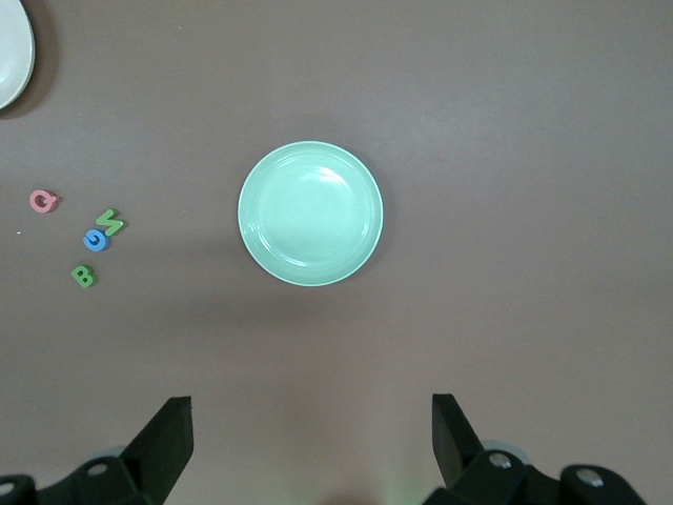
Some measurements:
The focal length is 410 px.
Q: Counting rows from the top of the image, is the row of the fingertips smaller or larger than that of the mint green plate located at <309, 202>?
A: The row number is larger for the fingertips.
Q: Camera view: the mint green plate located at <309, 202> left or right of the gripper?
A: Left for the mint green plate located at <309, 202>.
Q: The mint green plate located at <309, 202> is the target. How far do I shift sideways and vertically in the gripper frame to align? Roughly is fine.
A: Shift 3 centimeters to the left and 8 centimeters up.
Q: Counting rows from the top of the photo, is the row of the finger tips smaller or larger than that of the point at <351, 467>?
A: The row number is smaller for the finger tips.
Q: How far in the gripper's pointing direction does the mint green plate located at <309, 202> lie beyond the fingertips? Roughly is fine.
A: The mint green plate located at <309, 202>: 42 centimeters.
